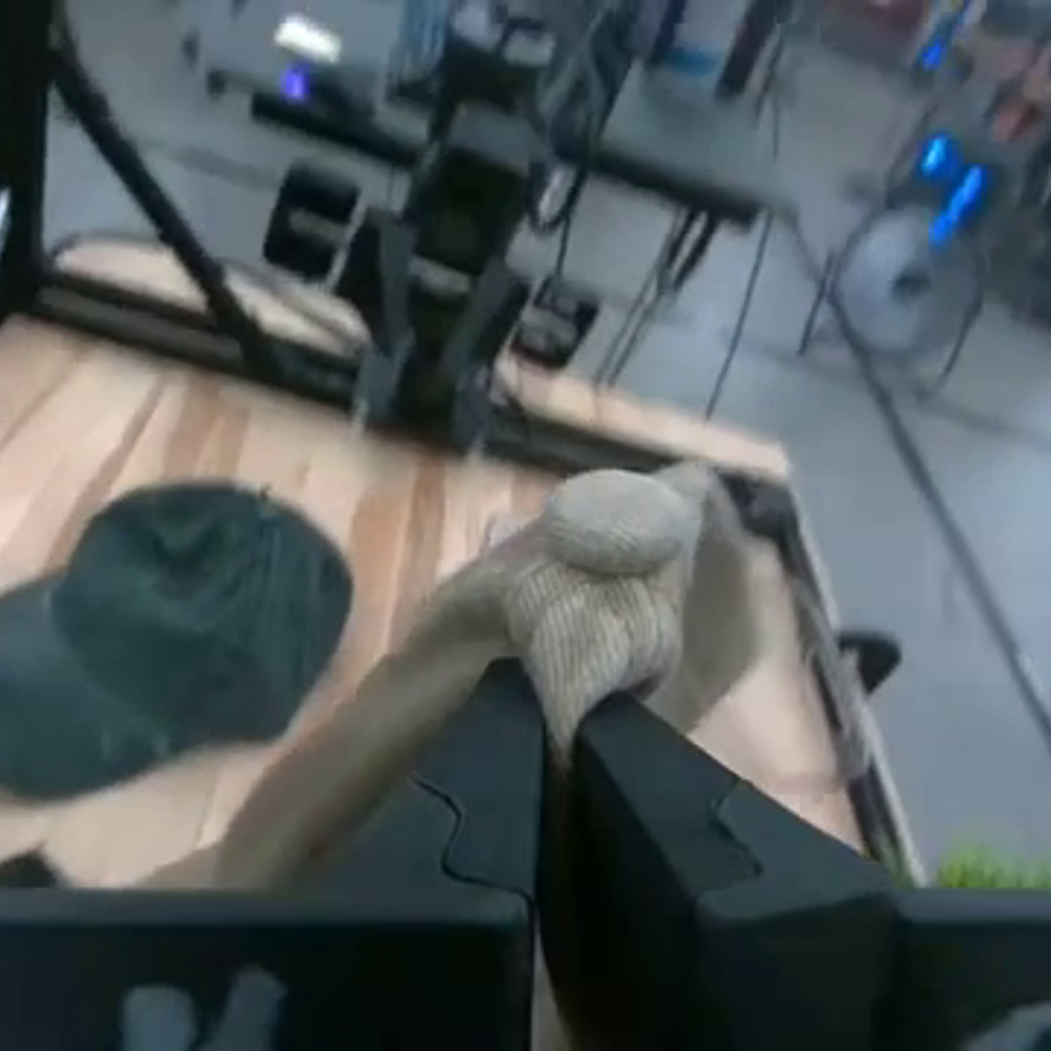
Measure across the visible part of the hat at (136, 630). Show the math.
Real span: about 14.1 cm
Edge pixels: (80, 546), (211, 742)
Span in pixels = sqrt((211 - 80)^2 + (742 - 546)^2) = 236 px
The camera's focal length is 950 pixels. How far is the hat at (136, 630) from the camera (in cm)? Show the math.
Distance from the camera = focal length * real span / span in pixels = 950 * 14.1 / 236 = 56.8 cm
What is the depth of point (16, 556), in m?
0.619
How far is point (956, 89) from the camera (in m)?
4.299
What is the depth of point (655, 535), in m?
0.111
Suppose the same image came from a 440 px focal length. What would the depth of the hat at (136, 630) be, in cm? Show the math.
Distance from the camera = focal length * real span / span in pixels = 440 * 14.1 / 236 = 26.3 cm
